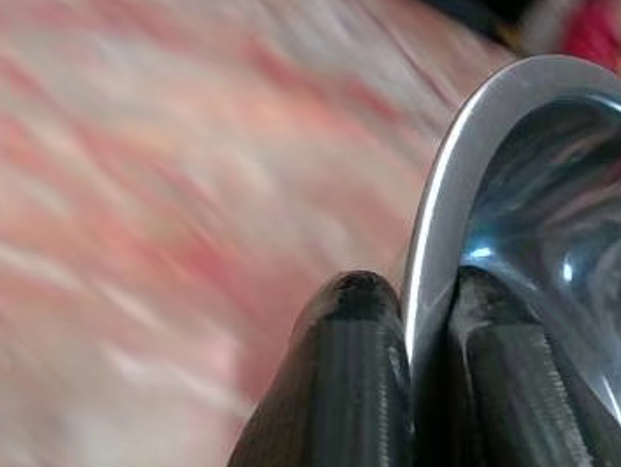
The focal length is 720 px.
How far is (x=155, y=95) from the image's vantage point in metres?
0.38

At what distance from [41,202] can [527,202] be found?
0.19 meters

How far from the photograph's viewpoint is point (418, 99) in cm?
58.5

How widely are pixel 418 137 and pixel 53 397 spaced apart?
36.2cm

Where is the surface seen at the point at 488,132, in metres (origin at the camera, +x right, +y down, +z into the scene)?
(0.028, -0.016, 0.112)

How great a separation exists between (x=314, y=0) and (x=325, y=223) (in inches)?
13.93

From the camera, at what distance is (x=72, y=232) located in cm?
27.2

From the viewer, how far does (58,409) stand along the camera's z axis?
21.2 centimetres

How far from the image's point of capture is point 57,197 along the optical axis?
0.28 metres

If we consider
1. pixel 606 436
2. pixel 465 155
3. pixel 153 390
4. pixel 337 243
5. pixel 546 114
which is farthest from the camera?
pixel 337 243

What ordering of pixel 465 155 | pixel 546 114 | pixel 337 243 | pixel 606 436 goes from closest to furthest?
pixel 606 436
pixel 465 155
pixel 546 114
pixel 337 243

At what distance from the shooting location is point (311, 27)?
1.931 feet

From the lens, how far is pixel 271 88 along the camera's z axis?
0.46 meters

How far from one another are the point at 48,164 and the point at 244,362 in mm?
116

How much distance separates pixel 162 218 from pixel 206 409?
0.316 feet

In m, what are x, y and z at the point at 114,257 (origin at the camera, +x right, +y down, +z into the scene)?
(-0.073, 0.009, 0.273)

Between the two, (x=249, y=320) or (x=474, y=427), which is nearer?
(x=474, y=427)

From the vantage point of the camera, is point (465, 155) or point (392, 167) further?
point (392, 167)

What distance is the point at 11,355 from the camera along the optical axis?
21.9cm

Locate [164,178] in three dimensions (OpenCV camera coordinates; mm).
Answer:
(-66, -25, 326)

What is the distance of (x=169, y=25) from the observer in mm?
453

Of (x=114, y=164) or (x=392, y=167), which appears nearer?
(x=114, y=164)

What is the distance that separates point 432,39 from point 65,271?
58.7cm
